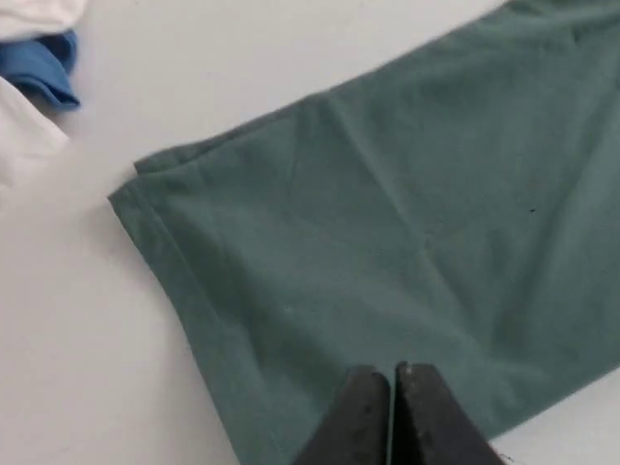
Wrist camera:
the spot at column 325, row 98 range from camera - 0.476 metres
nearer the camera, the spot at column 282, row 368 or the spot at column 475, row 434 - the spot at column 475, row 434
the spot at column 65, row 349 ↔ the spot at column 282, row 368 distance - 0.129 metres
